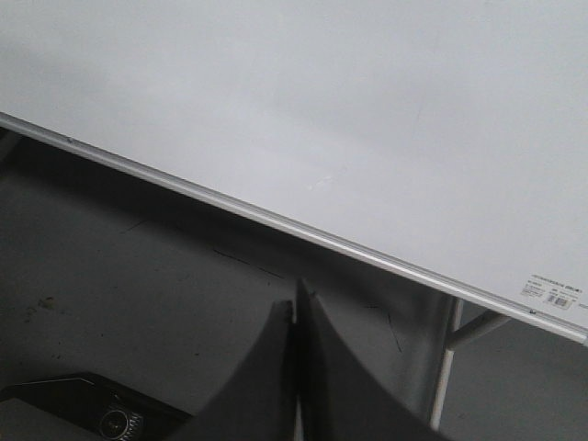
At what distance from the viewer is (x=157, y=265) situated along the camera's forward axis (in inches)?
46.26

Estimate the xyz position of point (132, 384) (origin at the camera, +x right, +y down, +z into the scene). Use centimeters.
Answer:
(-35.9, 39.5, 103.3)

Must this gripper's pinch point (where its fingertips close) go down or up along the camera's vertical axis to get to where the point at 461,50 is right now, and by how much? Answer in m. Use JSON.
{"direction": "up", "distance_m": 0.158}

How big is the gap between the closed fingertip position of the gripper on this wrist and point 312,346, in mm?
29

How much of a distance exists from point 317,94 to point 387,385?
857 millimetres

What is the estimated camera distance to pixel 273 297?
1150 mm

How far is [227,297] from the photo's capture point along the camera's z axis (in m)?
1.14

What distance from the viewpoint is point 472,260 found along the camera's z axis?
17.24 inches

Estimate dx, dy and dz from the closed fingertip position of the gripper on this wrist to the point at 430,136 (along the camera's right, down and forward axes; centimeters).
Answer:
(11.9, -9.7, 28.2)

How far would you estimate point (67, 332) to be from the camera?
1.08 meters

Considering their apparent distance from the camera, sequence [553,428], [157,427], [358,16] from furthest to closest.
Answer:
[553,428]
[157,427]
[358,16]

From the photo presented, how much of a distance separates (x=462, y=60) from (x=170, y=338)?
0.94m

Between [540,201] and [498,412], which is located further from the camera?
[498,412]

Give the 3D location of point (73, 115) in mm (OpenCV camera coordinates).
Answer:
(-236, -103, 497)

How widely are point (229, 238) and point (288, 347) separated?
45.04 inches

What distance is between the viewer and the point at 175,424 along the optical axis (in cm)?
90.5

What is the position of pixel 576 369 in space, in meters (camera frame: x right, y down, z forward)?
(0.679, 0.380, 1.085)

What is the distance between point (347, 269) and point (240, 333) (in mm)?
322

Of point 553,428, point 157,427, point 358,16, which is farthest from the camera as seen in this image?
point 553,428

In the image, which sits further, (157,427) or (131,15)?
(157,427)

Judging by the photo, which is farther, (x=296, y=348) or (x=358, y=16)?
(x=358, y=16)

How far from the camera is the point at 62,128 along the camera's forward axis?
0.51 metres

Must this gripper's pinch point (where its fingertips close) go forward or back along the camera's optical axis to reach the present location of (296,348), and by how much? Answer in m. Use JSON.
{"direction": "back", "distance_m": 0.027}

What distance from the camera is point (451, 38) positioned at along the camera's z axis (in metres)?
0.36

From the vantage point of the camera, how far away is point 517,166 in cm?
38.9

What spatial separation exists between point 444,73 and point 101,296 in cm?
101.7

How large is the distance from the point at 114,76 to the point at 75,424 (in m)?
0.66
